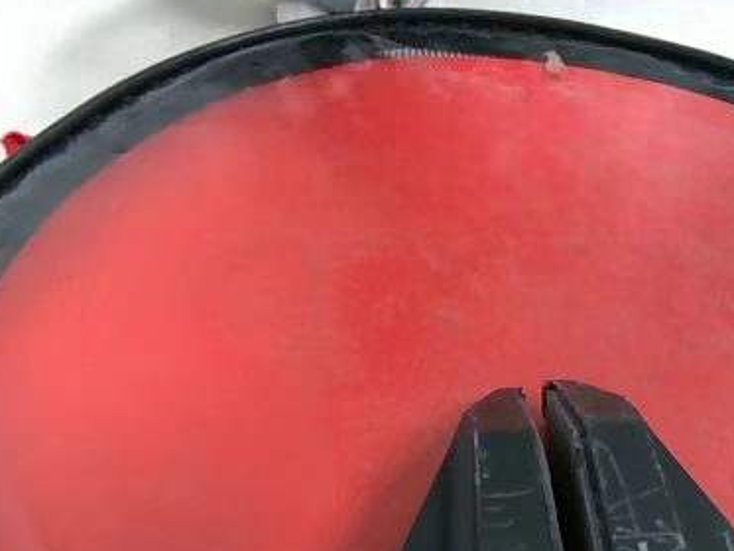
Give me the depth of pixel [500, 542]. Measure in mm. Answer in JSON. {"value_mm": 64}
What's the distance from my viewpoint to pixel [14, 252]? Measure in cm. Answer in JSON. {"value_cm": 13.3}
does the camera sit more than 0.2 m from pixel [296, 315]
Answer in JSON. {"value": false}
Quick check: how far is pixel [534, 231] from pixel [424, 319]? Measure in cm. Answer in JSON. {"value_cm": 2.8}
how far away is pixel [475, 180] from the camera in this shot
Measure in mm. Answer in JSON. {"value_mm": 145}
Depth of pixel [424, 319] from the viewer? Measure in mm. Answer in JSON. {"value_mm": 122}
